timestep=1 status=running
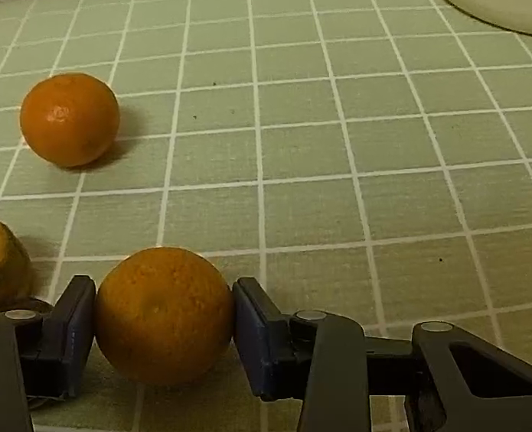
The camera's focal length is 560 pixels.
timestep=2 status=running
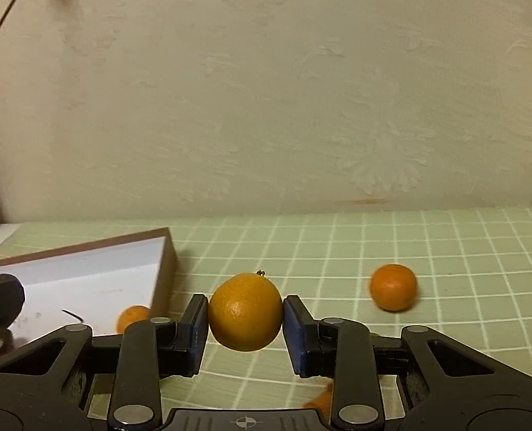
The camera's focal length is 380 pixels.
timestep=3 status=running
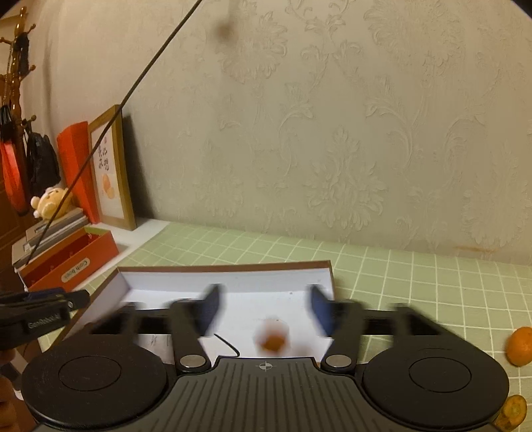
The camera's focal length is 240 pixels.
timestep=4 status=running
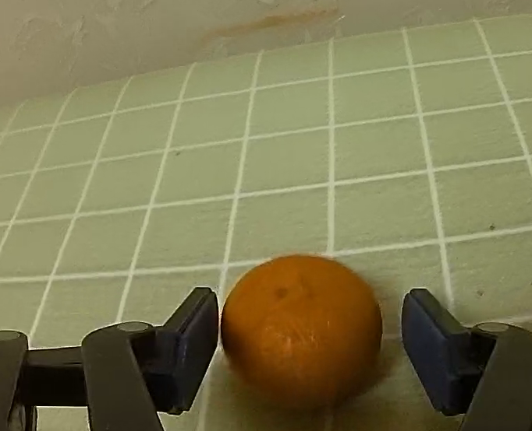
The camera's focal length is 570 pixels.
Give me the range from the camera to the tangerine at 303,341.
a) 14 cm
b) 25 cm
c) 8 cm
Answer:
a
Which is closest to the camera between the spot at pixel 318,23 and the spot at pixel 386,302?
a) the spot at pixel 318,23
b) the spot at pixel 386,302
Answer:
b
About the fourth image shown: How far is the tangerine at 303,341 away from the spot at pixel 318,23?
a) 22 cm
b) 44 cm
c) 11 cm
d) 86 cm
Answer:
a
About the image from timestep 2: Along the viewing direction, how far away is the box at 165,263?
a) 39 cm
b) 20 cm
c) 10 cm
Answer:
a
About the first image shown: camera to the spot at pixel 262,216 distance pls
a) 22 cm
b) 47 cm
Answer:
a
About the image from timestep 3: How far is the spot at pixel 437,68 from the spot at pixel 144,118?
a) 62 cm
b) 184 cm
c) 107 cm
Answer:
a
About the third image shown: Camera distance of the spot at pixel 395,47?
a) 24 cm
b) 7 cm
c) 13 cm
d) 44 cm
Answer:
a
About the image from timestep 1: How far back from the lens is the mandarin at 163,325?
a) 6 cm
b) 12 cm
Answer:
b
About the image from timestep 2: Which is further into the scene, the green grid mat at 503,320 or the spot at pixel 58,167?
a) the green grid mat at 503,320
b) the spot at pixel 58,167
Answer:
b
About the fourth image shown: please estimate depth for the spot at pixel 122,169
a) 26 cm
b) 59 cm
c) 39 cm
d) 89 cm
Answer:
a
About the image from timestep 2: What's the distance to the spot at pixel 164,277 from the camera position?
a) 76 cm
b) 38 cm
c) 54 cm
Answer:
b
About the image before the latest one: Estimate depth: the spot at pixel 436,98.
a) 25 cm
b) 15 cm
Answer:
a
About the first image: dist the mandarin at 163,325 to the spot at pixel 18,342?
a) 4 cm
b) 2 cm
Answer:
a
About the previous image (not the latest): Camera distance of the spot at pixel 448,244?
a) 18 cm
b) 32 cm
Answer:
b
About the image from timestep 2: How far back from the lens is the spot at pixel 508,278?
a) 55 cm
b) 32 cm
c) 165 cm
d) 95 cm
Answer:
b
